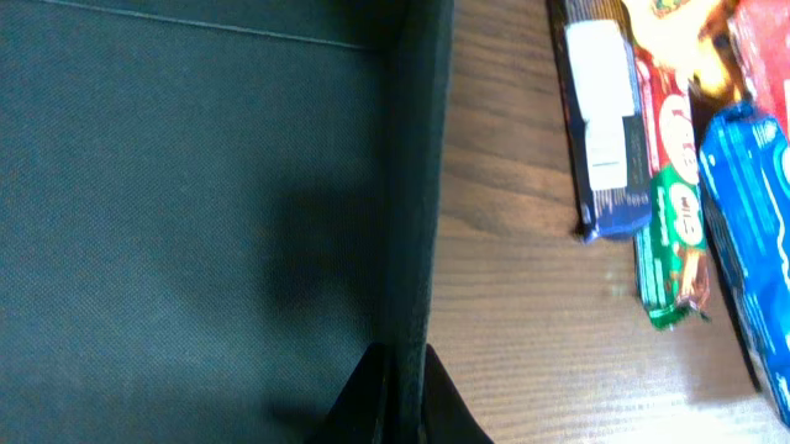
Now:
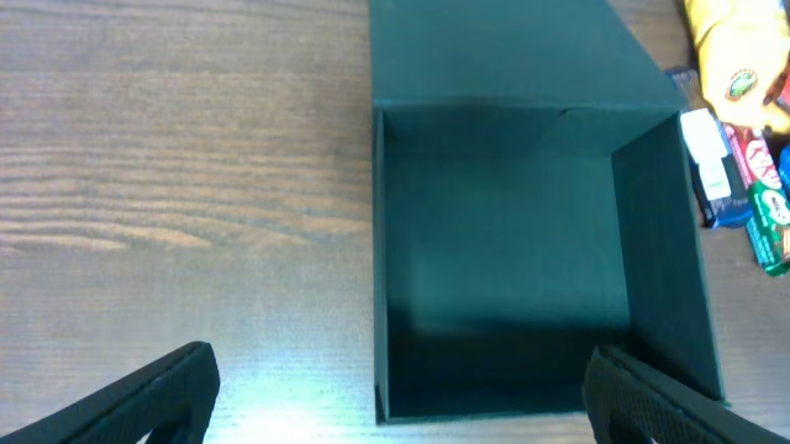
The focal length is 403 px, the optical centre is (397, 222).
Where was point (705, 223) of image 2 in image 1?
[578, 229]
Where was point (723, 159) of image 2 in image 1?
[626, 120]
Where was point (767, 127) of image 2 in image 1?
[695, 78]
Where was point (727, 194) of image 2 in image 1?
[621, 183]
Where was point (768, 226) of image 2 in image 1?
[669, 244]
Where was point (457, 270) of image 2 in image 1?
[40, 293]
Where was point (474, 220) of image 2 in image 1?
[108, 177]
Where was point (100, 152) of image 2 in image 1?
out of view
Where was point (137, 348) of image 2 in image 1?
out of view
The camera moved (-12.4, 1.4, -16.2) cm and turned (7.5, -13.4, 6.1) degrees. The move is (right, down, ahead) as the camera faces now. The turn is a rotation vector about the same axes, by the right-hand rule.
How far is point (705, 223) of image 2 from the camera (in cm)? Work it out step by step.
Same point in image 1: (578, 229)
Lens distortion: small
Without the rotation = (578, 229) rotated by (-7.5, 13.4, -6.1) degrees = (712, 259)
Disparity in y = 259 - 223 = 36 px
Pixels from centre = 259 - 222 = 37 px
Depth = (focal length × move down - pixels from centre × move ahead) / disparity = (403 × 1.4 - 37 × (-16.2)) / 36 = (564.2 - (-599.4)) / 36 = 1163.6 / 36 = 32.3 cm
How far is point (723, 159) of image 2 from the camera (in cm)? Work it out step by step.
Same point in image 1: (626, 120)
Lens distortion: small
Without the rotation = (626, 120) rotated by (-7.5, 13.4, -6.1) degrees = (750, 129)
Disparity in y = 129 - 159 = -30 px
Pixels from centre = 129 - 222 = -93 px
Depth = (focal length × move down - pixels from centre × move ahead) / disparity = (403 × 1.4 - (-93) × (-16.2)) / (-30) = (564.2 - 1506.6) / (-30) = -942.4 / (-30) = 31.4 cm
